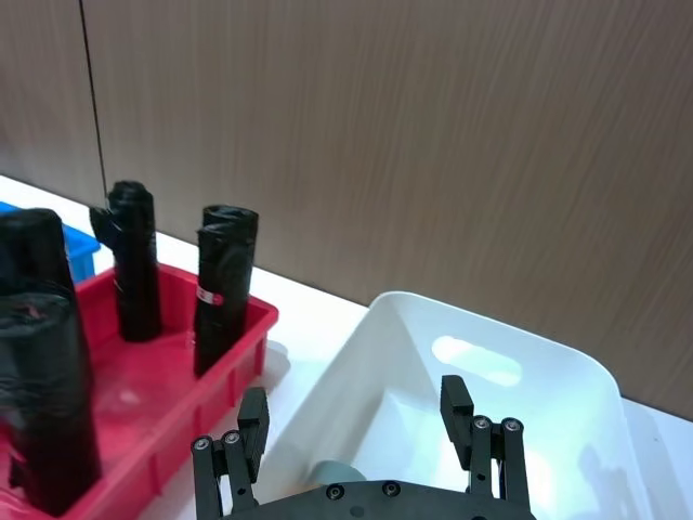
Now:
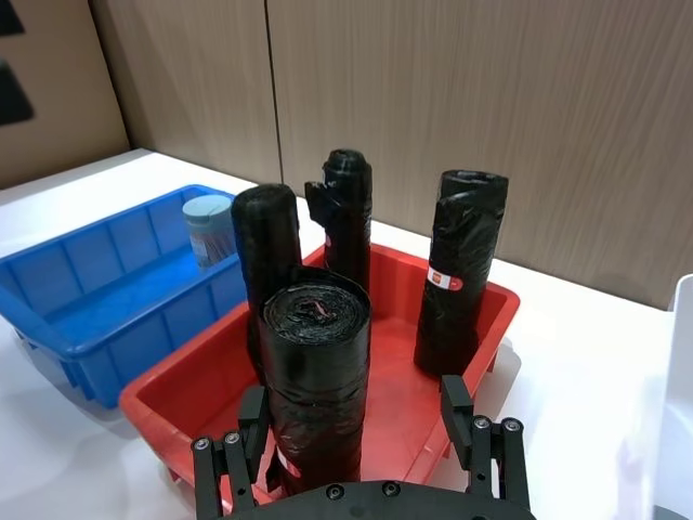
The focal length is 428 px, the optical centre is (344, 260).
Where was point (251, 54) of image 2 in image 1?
[72, 78]
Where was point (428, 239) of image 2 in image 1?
hidden
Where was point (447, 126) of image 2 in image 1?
[250, 165]
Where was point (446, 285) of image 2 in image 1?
[210, 300]
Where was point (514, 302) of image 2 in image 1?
[273, 314]
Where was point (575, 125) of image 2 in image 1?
[343, 174]
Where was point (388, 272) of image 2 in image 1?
[177, 290]
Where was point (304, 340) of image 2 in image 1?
[6, 334]
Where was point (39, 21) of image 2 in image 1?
out of view
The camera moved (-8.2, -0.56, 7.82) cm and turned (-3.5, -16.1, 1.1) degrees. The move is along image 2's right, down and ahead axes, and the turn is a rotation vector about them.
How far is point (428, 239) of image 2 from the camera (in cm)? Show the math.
In image 1: hidden, so can't triangulate
Depth ≈ 55.0 cm
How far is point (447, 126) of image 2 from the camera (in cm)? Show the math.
In image 1: (250, 165)
Lens distortion: small
Without the rotation = (250, 165) rotated by (3.5, 16.1, -1.1) degrees = (369, 140)
Disparity in x = 369 - 447 = -78 px
Pixels from centre = 369 - 344 = 25 px
Depth = (focal length * move right - pixels from centre * move ahead) / disparity = (428 * (-8.2) - 25 * 7.82) / (-78) = (-3509.6 - 195.5) / (-78) = -3705.1 / (-78) = 47.5 cm
